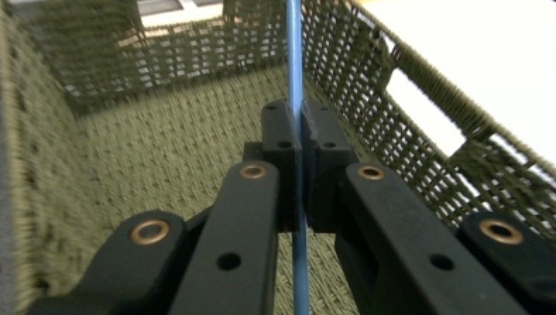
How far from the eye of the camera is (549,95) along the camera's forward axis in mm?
424

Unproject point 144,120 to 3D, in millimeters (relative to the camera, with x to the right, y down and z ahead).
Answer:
(-132, -36, 301)

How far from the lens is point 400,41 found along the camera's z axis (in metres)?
0.23

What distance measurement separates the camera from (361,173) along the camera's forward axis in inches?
3.18

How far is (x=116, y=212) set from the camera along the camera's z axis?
0.24 m

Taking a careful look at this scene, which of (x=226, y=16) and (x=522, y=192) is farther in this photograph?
(x=226, y=16)

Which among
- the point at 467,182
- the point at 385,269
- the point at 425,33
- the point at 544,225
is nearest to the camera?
the point at 385,269

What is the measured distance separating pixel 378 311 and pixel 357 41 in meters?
0.26

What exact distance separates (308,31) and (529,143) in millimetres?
292

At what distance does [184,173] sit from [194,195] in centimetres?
2.5

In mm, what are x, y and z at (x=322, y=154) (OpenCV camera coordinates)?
(13, -1, 87)

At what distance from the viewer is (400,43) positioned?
9.22 inches

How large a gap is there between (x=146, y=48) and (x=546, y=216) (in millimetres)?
341

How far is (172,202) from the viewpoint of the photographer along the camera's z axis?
10.03 inches

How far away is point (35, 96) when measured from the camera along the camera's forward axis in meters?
0.20

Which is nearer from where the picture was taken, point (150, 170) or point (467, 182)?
point (467, 182)

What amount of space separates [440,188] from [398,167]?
4.5 centimetres

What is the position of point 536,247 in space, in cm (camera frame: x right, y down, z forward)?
(5.0, 1.7, 5.9)

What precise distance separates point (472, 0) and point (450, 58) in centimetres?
23.0

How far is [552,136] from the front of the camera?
1.226 ft

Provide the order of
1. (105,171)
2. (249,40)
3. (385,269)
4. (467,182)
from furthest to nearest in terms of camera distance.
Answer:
(249,40), (105,171), (467,182), (385,269)

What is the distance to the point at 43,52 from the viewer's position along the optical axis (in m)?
0.26

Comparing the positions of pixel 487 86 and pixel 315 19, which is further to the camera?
pixel 487 86
